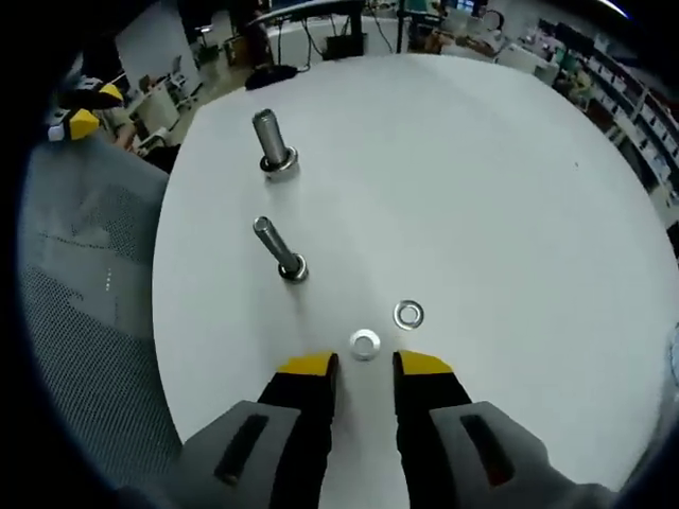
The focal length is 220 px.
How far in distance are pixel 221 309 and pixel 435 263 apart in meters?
0.164

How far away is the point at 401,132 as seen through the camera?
0.228 m

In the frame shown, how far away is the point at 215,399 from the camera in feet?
0.377

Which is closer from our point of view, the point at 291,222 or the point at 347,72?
the point at 291,222

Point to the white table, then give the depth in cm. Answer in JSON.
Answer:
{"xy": [510, 190], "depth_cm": 18.7}

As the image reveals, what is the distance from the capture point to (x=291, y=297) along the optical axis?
0.489 ft

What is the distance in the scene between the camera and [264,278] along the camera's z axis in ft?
0.512

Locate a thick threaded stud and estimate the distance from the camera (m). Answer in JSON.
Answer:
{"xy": [272, 143], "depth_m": 0.163}

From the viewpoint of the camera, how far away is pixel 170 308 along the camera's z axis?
146mm

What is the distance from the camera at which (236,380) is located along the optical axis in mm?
123

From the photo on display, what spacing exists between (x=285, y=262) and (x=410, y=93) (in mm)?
326

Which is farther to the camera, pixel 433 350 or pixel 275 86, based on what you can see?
pixel 275 86

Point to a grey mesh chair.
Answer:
[85, 318]

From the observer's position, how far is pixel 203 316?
14.3 centimetres

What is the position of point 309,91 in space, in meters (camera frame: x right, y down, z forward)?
(-0.074, -0.272, 0.296)

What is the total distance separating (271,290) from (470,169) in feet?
0.720

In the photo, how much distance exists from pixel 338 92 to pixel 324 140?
14.3cm

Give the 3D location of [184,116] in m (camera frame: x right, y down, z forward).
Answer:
(-2.675, -2.198, 2.248)

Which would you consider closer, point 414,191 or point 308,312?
point 308,312

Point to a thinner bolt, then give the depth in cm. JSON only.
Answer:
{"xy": [278, 248], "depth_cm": 12.0}

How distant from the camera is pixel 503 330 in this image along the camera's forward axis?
0.131 m
